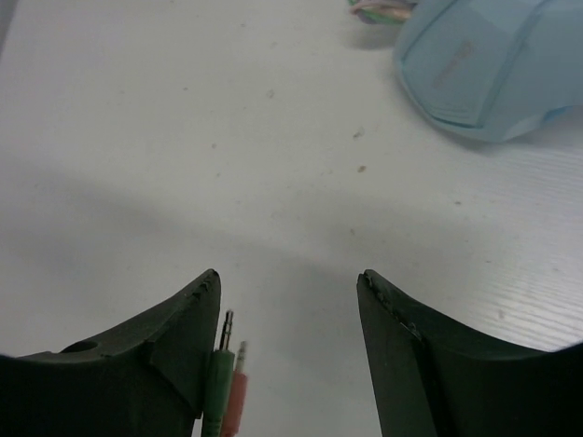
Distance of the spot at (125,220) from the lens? I'd estimate 36.6 cm.
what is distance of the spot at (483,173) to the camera Estimated at 23.5 cm.
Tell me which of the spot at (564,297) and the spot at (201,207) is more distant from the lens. The more distant is the spot at (201,207).
